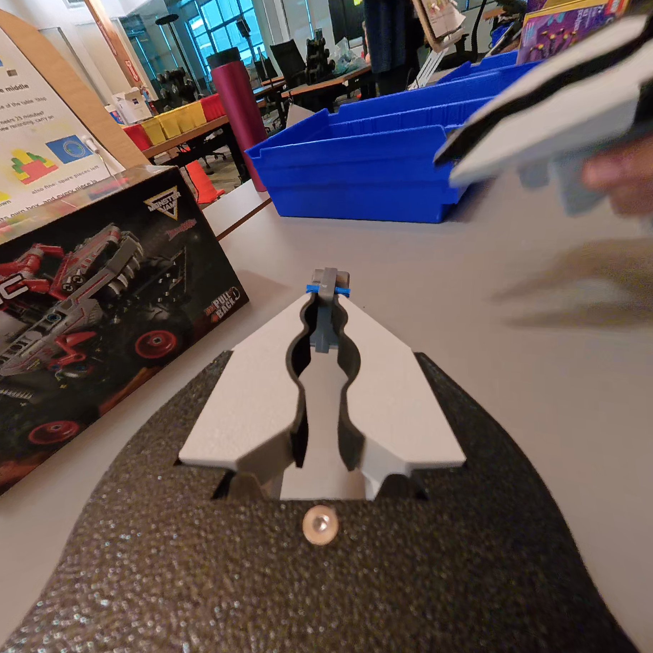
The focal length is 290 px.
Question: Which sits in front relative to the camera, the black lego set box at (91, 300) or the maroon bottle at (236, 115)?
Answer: the black lego set box

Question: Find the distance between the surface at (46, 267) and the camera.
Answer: approx. 19.0 centimeters

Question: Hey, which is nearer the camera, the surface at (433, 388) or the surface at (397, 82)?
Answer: the surface at (433, 388)

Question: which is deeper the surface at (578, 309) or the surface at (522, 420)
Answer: the surface at (578, 309)

